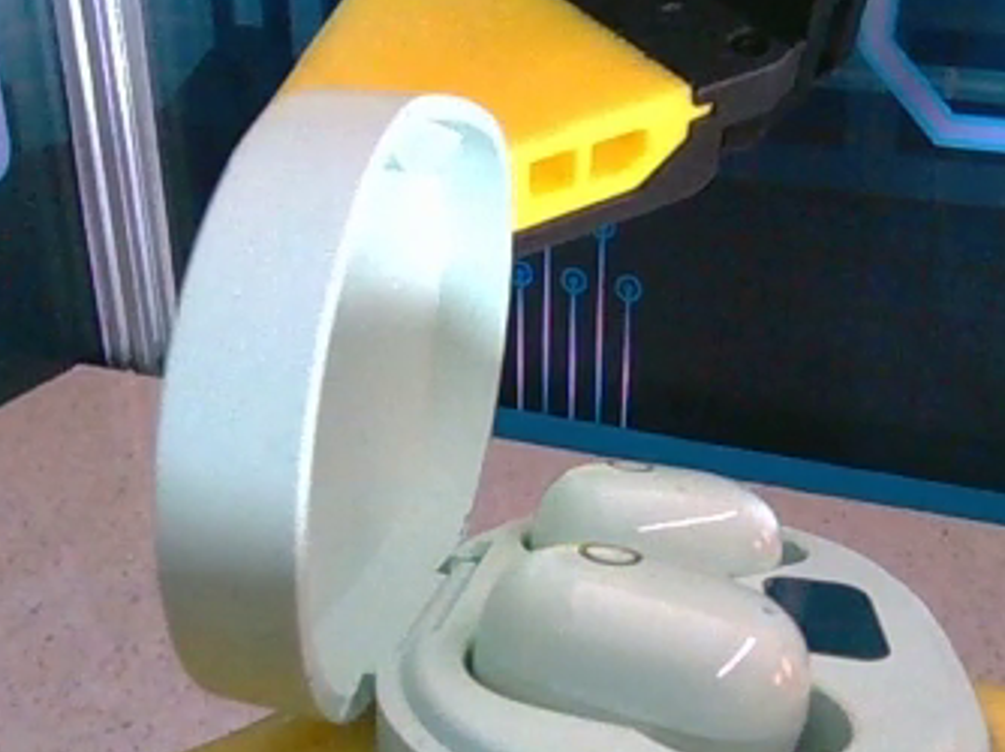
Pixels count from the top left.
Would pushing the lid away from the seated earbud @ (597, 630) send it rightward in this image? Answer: No.
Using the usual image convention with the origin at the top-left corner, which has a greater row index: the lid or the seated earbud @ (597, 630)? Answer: The seated earbud.
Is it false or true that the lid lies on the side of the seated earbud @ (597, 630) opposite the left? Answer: False.
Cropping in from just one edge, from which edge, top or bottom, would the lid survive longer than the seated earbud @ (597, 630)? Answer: Bottom.
